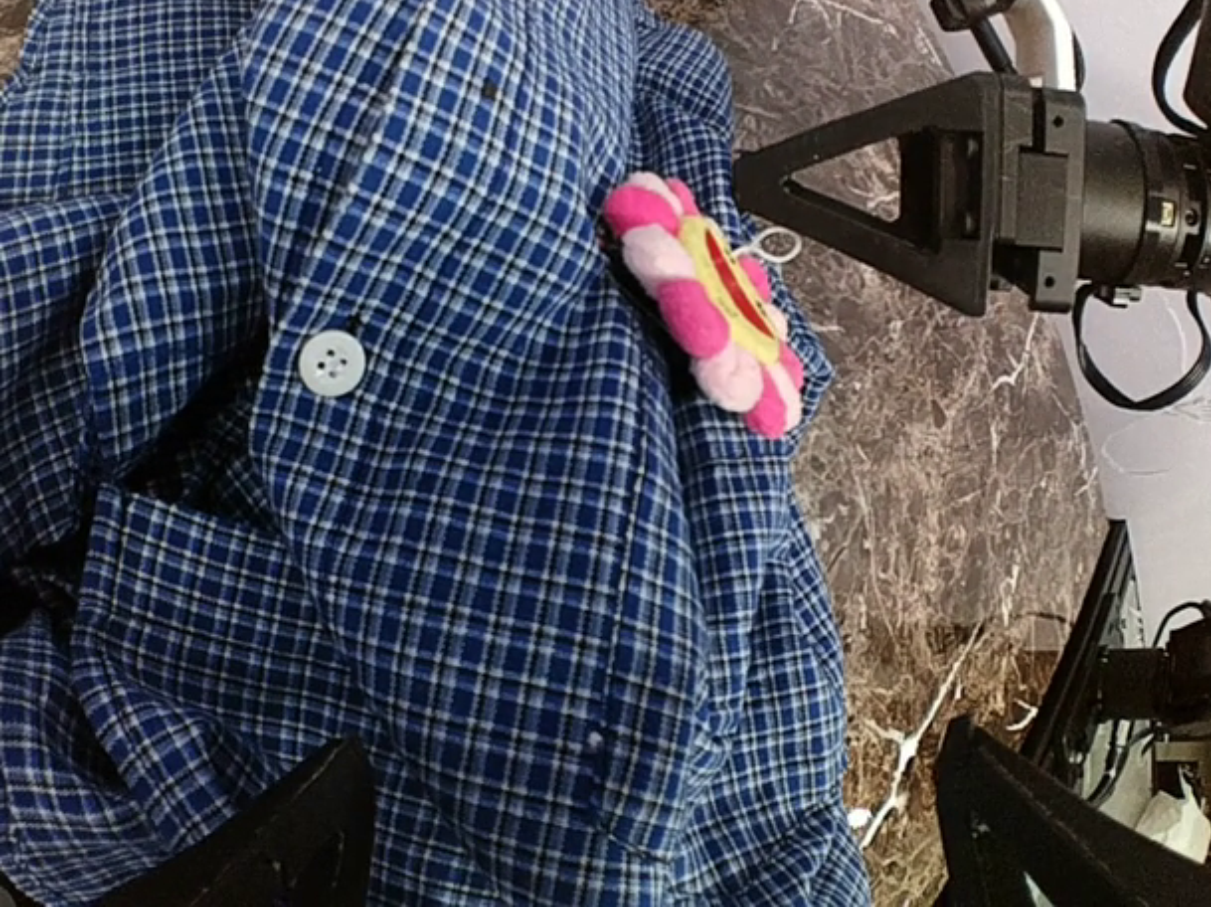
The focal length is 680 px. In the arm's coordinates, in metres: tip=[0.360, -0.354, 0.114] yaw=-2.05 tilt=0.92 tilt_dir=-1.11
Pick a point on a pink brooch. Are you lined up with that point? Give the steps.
Pink brooch: at (712, 295)
Where the gripper would land if lowered straight down: (603, 775)
Offset right in the picture ≈ 0.028 m
Offset up in the picture ≈ 0.091 m
Picture right, in the arm's axes = (cos(yaw), sin(yaw)) = (cos(-2.05), sin(-2.05)) = (-0.461, -0.887)
Picture up, in the arm's axes = (-sin(yaw), cos(yaw)) = (0.887, -0.461)
Move = offset right × picture right + offset up × picture up = 0.028 × (-0.461, -0.887) + 0.091 × (0.887, -0.461) = (0.068, -0.067) m
New position = tip + move = (0.360, -0.354) + (0.068, -0.067) = (0.428, -0.421) m
Length of the move = √(0.068² + (-0.067)²) = 0.095 m
Lined up (within 0.02 m)? 0.095 ≥ 0.02, so no
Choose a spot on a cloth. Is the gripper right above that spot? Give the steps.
Cloth: at (510, 563)
Where the gripper would land if lowered straight down: (603, 775)
Offset right in the picture ≈ -0.010 m
Offset up in the picture ≈ 0.035 m
Picture right, in the arm's axes = (cos(yaw), sin(yaw)) = (cos(-2.05), sin(-2.05)) = (-0.461, -0.887)
Picture up, in the arm's axes = (-sin(yaw), cos(yaw)) = (0.887, -0.461)
Move = offset right × picture right + offset up × picture up = -0.010 × (-0.461, -0.887) + 0.035 × (0.887, -0.461) = (0.036, -0.007) m
New position = tip + move = (0.360, -0.354) + (0.036, -0.007) = (0.396, -0.361) m
Length of the move = √(0.036² + (-0.007)²) = 0.037 m
Lined up (within 0.02 m)? 0.037 ≥ 0.02, so no
